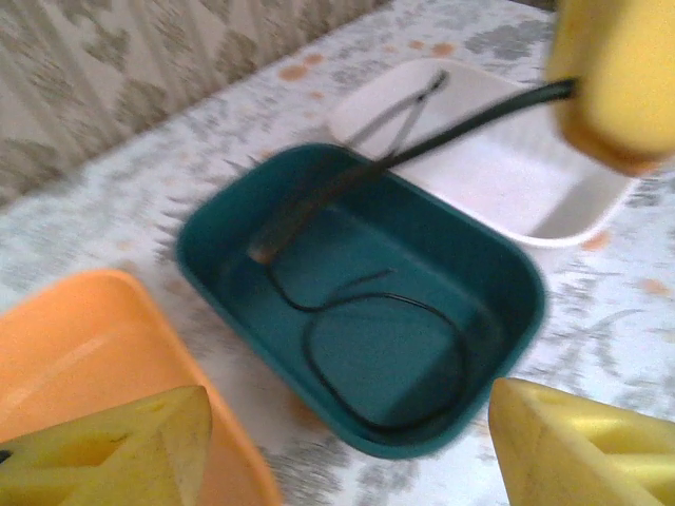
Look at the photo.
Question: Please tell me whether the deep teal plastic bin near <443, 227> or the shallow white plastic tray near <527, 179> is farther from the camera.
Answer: shallow white plastic tray

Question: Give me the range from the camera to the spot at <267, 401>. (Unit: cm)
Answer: 28.6

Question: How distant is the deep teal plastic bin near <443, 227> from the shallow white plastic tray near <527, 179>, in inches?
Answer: 5.6

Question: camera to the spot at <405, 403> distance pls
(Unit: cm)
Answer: 27.3

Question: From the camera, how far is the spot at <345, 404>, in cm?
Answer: 27.4

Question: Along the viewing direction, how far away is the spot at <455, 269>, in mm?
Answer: 318

